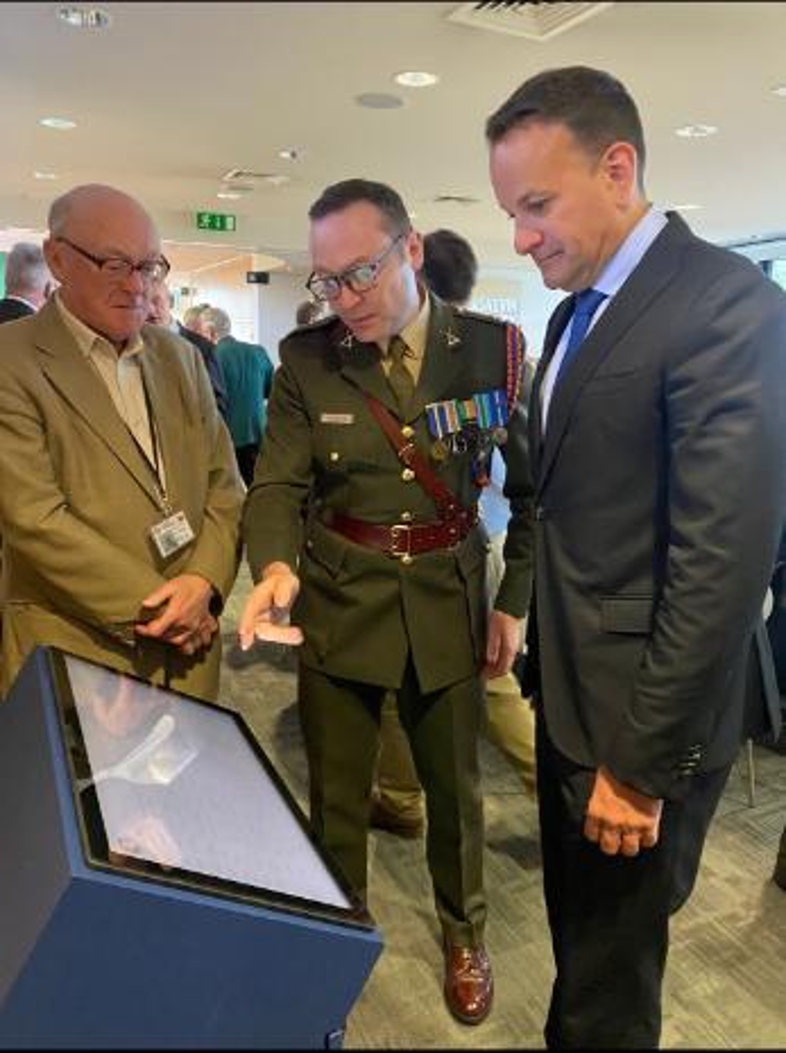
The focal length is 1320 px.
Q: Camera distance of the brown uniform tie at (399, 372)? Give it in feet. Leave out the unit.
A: 9.1
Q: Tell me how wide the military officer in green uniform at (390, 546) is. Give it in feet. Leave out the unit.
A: 1.9
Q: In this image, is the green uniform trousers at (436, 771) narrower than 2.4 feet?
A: yes
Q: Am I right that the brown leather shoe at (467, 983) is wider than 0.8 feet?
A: no
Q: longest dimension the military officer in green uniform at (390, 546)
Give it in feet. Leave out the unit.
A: 6.0
